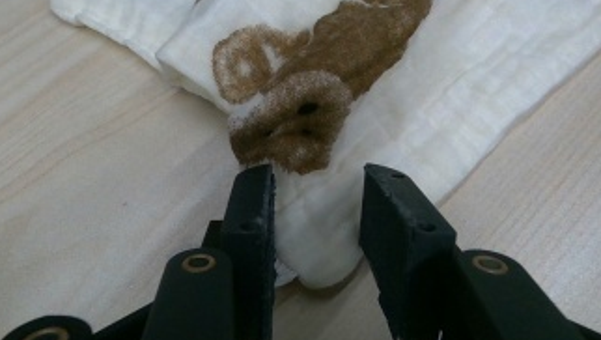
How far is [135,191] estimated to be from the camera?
11.8 cm

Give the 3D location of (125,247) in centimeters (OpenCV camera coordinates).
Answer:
(-5.0, 2.2, 11.3)

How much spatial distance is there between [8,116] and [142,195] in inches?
2.12

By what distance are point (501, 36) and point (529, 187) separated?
0.052m

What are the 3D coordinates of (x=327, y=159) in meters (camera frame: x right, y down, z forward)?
(0.006, -0.002, 0.099)

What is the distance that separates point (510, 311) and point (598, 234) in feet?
0.253

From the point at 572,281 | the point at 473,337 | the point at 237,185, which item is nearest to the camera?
the point at 473,337

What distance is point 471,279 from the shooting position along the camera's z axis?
0.214ft

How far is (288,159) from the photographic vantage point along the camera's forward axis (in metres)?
0.095

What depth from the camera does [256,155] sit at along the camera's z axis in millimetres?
95

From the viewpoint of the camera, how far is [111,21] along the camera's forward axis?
137 mm

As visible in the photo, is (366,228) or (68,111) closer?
(366,228)

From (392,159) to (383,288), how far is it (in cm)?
4.8

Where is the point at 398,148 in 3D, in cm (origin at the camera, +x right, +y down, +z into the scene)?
(2.9, -0.6, 12.3)

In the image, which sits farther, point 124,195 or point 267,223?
point 124,195

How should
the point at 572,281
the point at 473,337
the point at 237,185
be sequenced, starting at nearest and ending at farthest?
1. the point at 473,337
2. the point at 237,185
3. the point at 572,281

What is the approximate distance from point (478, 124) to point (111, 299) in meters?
0.118

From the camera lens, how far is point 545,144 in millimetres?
123

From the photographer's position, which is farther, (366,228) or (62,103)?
(62,103)

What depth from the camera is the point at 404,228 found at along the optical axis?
0.244 feet

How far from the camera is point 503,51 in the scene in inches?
5.25

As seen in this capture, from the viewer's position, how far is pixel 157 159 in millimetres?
121

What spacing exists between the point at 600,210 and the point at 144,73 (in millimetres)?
143
